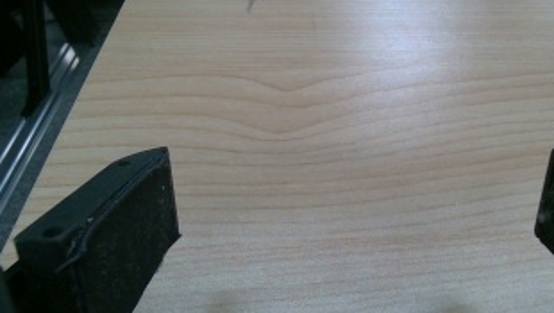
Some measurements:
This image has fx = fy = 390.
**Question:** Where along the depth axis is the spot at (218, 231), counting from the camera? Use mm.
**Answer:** 146

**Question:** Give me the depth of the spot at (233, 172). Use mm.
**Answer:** 161

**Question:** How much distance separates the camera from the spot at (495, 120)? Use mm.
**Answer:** 165

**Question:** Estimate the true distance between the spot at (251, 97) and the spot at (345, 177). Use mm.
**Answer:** 64

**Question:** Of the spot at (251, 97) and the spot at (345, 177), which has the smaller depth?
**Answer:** spot at (345, 177)

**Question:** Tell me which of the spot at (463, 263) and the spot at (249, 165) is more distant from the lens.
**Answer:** spot at (249, 165)

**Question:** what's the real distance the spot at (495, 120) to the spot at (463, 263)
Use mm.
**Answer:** 74

